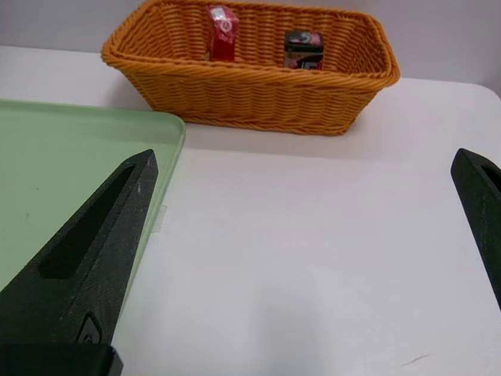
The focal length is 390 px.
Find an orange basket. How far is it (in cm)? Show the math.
Position in the image: (255, 94)
Edge pixels: (102, 52), (397, 79)
Apparent size = √((397 − 102)² + (79 − 52)²) = 296 px
True size ≈ 28.1 cm
Depth = focal length × true size / apparent size = 390 × 28.1 / 296 = 37.0 cm
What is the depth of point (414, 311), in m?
0.279
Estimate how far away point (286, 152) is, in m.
0.417
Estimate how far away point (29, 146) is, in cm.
38.9
